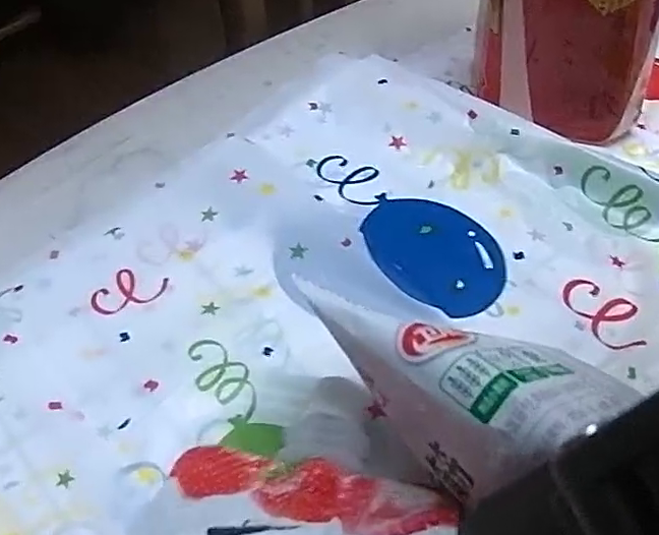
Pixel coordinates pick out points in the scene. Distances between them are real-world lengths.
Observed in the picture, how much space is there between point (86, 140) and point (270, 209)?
8.8cm

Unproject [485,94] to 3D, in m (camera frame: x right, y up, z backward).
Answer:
(0.061, 0.070, -0.290)

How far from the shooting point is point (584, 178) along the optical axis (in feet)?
0.856

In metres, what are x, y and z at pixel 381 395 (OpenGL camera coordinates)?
(0.011, -0.027, -0.160)

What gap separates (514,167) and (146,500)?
17.0 cm

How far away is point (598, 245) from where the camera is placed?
9.75 inches

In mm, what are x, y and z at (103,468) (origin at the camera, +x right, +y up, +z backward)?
(-60, -52, -190)

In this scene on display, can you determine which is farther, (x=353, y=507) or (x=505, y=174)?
(x=505, y=174)

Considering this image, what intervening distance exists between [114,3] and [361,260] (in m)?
1.615

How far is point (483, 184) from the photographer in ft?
0.868

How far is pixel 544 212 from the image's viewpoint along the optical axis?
0.841ft

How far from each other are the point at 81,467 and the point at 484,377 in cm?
11.1

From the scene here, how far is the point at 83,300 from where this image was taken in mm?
230

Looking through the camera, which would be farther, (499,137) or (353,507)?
(499,137)

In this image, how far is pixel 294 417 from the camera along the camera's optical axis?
19.9cm

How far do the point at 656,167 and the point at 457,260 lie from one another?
10.0 centimetres

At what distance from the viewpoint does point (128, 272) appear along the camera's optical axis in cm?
23.8

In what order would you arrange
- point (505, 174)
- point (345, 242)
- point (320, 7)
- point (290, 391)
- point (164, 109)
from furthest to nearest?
point (320, 7) > point (164, 109) > point (505, 174) > point (345, 242) > point (290, 391)

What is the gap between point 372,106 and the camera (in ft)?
0.925

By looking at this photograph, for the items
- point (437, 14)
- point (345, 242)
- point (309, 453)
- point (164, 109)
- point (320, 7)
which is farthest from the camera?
point (320, 7)

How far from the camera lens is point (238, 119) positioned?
11.49 inches

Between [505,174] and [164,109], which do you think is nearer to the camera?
[505,174]

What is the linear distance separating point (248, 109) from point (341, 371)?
0.131 meters
